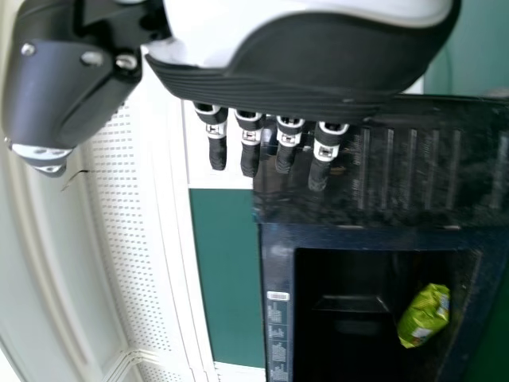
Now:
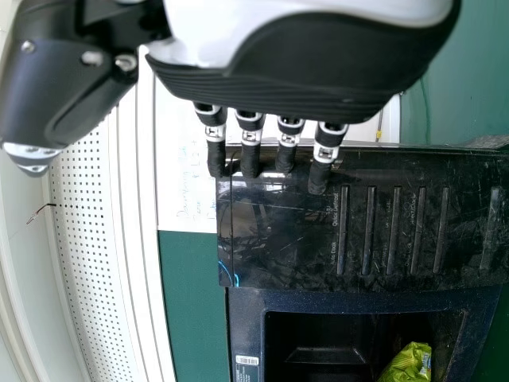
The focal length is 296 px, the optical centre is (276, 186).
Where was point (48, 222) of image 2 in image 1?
[81, 187]
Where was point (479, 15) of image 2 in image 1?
out of view
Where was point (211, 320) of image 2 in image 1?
[241, 273]
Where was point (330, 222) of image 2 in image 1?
[351, 161]
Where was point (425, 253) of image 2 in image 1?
[439, 190]
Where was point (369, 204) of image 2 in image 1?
[387, 145]
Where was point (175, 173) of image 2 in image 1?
[203, 132]
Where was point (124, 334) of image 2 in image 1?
[158, 290]
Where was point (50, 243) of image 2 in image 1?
[84, 208]
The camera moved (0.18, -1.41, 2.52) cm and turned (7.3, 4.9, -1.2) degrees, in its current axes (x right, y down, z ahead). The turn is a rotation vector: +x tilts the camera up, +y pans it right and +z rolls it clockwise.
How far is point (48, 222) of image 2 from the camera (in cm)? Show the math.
In image 1: (81, 187)
Lens distortion: too large to triangulate
Depth ≈ 68.6 cm
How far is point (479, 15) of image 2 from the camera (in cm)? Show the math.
In image 1: out of view, so can't triangulate
Depth ≈ 25.3 cm
